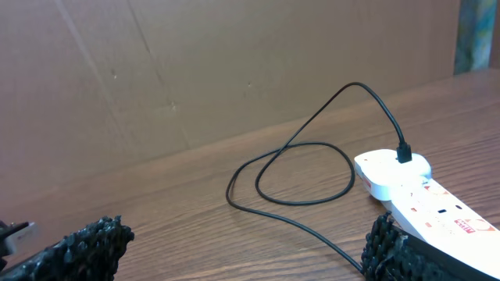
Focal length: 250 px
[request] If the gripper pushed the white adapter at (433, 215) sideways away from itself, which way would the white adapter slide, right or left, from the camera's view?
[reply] Right.
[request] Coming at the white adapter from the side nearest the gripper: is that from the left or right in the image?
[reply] Left.
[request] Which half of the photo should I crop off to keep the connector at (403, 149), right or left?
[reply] Left.
